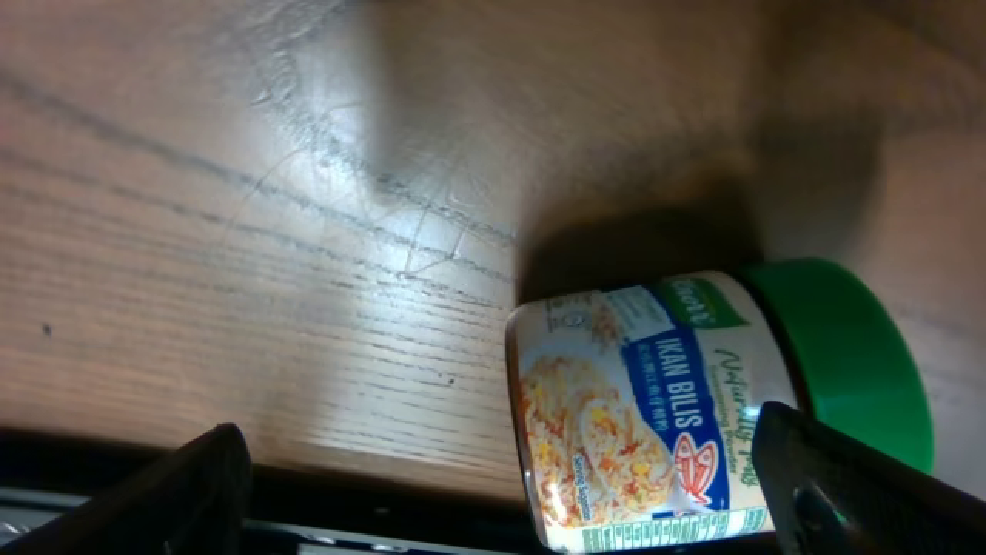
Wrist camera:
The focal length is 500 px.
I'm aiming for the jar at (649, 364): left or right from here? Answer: right
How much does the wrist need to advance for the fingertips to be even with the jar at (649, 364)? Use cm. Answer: 2.1
